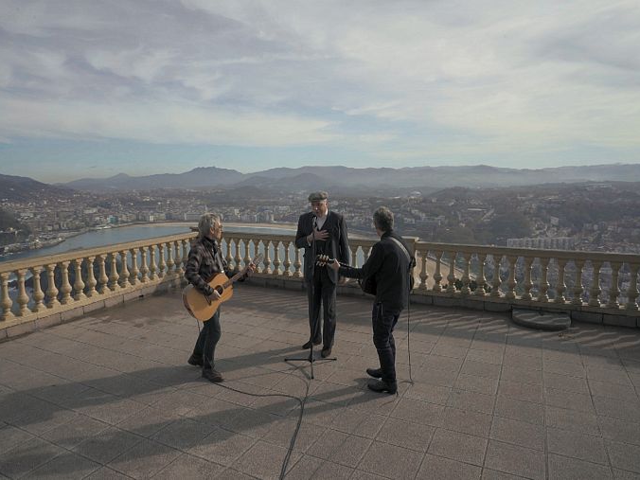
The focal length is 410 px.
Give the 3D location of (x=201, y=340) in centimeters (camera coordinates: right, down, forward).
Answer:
(-127, 107, 430)

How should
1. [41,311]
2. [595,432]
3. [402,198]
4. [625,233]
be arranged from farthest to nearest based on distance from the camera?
[402,198] → [625,233] → [41,311] → [595,432]

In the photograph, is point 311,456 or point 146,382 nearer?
point 311,456

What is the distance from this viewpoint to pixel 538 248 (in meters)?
6.51

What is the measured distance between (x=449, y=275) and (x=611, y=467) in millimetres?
4408

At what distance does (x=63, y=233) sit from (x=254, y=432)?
1158 centimetres

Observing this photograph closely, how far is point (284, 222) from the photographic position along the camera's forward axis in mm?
10968

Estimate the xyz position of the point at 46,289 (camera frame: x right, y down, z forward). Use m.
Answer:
(-4.09, 0.74, 5.94)

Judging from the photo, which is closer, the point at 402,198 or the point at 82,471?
the point at 82,471

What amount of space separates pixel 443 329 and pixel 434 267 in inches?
92.3

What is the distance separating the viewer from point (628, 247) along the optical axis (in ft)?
24.6

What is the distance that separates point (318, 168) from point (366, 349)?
2068cm

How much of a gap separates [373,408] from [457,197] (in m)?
12.2

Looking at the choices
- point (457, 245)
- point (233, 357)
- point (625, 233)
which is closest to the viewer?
point (233, 357)

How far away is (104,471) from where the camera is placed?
8.70 ft

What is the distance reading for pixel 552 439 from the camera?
124 inches

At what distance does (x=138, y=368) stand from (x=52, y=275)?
2.66 meters

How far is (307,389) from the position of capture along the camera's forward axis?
3930 millimetres

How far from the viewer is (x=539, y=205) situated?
11.4 metres

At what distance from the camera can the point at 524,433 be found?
10.6 ft

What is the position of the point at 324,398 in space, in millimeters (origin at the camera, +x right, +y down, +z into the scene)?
(34, 1454, 3759)

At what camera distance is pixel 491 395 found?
3867mm

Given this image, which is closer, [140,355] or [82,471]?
[82,471]
